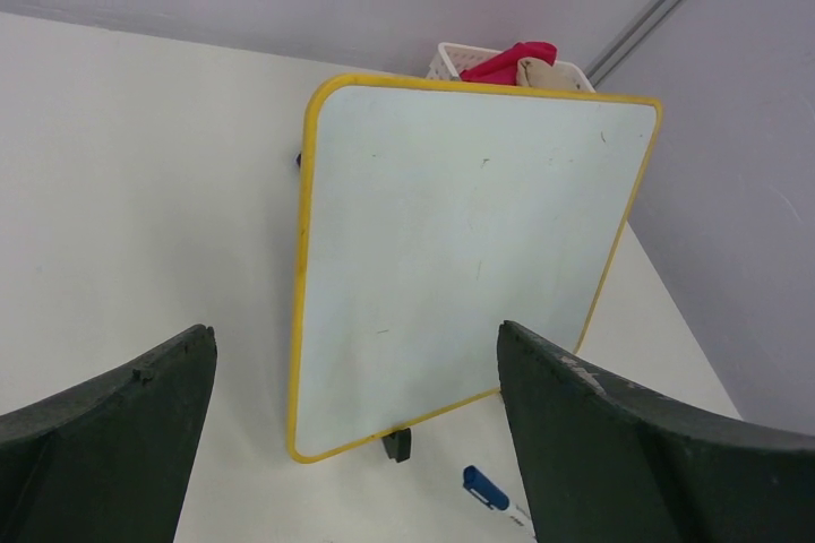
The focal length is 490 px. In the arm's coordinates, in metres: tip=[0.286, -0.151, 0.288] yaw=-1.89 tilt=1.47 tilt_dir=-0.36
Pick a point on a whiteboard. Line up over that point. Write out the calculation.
Whiteboard: pixel (471, 180)
Going straight down, the gripper lands at: (217, 486)
Offset right in the image ≈ 0.114 m
Offset up in the image ≈ 0.171 m
Image right, in the arm's axes = (cos(yaw), sin(yaw)) = (cos(-1.89), sin(-1.89)) = (-0.314, -0.949)
Image up, in the arm's axes = (-sin(yaw), cos(yaw)) = (0.949, -0.314)
Move = offset right × image right + offset up × image up = 0.114 × (-0.314, -0.949) + 0.171 × (0.949, -0.314) = (0.126, -0.162) m
New position = tip + move = (0.286, -0.151) + (0.126, -0.162) = (0.412, -0.313) m
Length of the move = √(0.126² + (-0.162)²) = 0.205 m
Lined up to begin with (within 0.02 m)? 0.205 ≥ 0.02, so no
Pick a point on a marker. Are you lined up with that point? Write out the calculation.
Marker: pixel (491, 494)
Going straight down, the gripper lands at: (217, 486)
Offset right in the image ≈ 0.156 m
Offset up in the image ≈ -0.014 m
Image right, in the arm's axes = (cos(yaw), sin(yaw)) = (cos(-1.89), sin(-1.89)) = (-0.314, -0.949)
Image up, in the arm's axes = (-sin(yaw), cos(yaw)) = (0.949, -0.314)
Move = offset right × image right + offset up × image up = 0.156 × (-0.314, -0.949) + (-0.014) × (0.949, -0.314) = (-0.062, -0.144) m
New position = tip + move = (0.286, -0.151) + (-0.062, -0.144) = (0.224, -0.295) m
Length of the move = √((-0.062)² + (-0.144)²) = 0.157 m
Lined up (within 0.02 m)? 0.157 ≥ 0.02, so no
